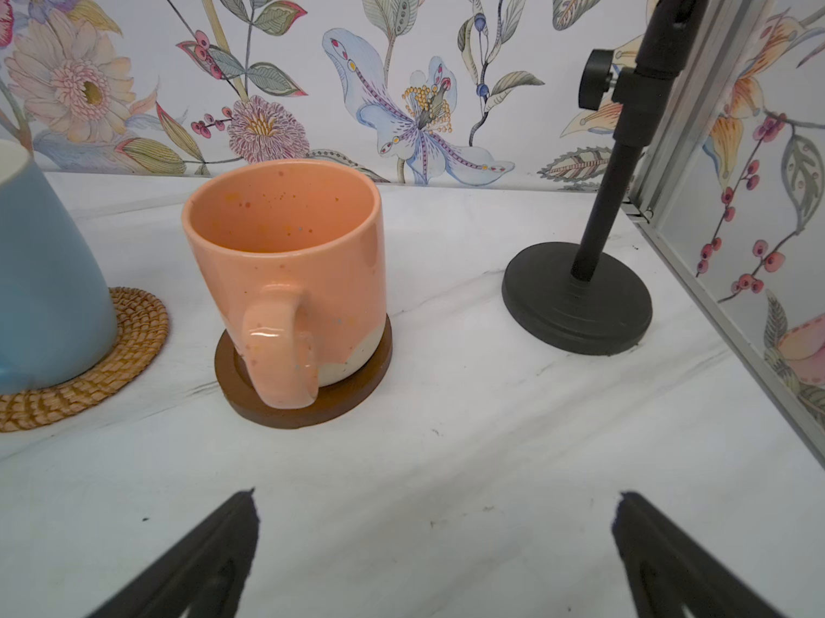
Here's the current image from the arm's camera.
Tell me if the peach mug near (282,222) is wider than 7 inches. Answer yes or no. No
Tell me how far into the scene the brown coaster near (141,320) sits, measured from the camera. Somewhere near 9.7 inches.
I'm curious how long the peach mug near (282,222) is. Best guess, 4.6 inches.
What's the z-distance of the peach mug near (282,222) from the camera? About 8.6 inches from the camera.
